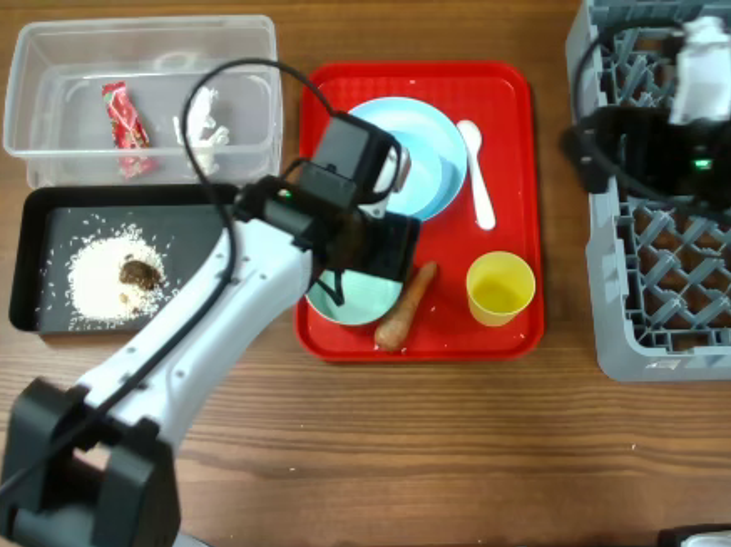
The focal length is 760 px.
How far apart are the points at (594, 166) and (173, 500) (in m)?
0.388
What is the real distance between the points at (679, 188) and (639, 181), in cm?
3.2
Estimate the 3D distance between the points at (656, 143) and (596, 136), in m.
0.045
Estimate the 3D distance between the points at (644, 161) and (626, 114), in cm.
3.9
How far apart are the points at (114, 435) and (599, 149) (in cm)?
39.9
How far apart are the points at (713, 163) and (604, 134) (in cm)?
8.3
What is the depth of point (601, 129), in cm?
58.2
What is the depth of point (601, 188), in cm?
60.6
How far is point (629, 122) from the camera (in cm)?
58.5
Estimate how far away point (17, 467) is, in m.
0.435
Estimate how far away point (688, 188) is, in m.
0.578
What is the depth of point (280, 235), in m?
0.540
